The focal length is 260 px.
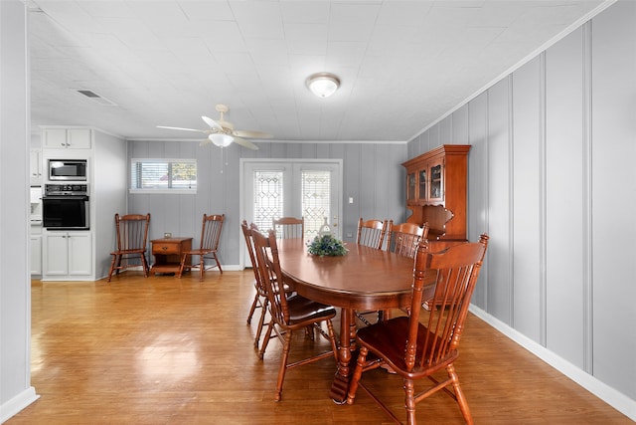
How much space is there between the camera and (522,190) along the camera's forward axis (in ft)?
7.53

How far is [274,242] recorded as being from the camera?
58.8 inches

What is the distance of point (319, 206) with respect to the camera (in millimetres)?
4961

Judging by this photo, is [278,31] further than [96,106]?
No

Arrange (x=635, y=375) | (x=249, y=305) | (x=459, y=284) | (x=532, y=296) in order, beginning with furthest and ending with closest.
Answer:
(x=249, y=305)
(x=532, y=296)
(x=635, y=375)
(x=459, y=284)

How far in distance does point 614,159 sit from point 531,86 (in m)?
0.96

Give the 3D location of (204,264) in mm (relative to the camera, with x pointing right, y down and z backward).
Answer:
(-2098, 953, -4781)

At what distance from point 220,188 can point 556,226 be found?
4.76 metres

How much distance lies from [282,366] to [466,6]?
256cm

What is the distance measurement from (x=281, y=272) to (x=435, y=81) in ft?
7.97

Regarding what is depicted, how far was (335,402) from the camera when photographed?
1604mm

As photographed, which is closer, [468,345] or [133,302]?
[468,345]

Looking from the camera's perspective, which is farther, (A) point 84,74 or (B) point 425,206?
(B) point 425,206

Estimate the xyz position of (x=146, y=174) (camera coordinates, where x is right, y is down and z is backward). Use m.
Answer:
(-3.28, -0.72, -4.96)

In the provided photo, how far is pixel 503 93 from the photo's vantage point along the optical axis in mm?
2498

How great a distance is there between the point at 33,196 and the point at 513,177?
6.86 metres

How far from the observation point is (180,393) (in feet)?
5.53

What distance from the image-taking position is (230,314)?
2922 mm

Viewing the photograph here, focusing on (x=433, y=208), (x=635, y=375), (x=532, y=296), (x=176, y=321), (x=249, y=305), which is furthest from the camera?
(x=433, y=208)

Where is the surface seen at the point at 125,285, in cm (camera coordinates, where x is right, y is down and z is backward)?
(-296, 112, -399)

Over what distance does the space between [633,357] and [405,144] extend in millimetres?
4095

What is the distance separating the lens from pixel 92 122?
13.1 feet

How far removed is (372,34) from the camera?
192cm
